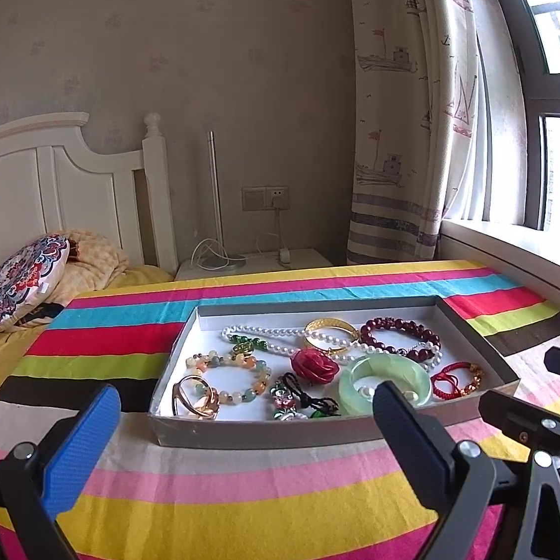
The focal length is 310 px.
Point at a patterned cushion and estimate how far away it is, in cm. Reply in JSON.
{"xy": [25, 284], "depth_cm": 64.6}
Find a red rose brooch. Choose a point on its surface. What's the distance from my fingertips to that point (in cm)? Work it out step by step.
Where the fingertips would meet: at (246, 380), depth: about 13.1 cm
Red rose brooch: at (315, 366), depth: about 24.0 cm
Forward = object depth - fingertip depth = 24.0 - 13.1 = 10.9 cm
Right of the fingertips: about 5.6 cm
Down from the fingertips: about 1.8 cm
Distance = sqrt(forward^2 + right^2 + down^2) = sqrt(10.9^2 + 5.6^2 + 1.8^2) = 12.4 cm
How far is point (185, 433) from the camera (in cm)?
18.8
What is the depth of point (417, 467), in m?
0.069
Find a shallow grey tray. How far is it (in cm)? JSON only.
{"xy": [273, 436], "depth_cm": 18.4}
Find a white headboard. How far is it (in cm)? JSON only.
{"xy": [40, 192], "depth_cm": 93.2}
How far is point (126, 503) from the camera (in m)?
0.153
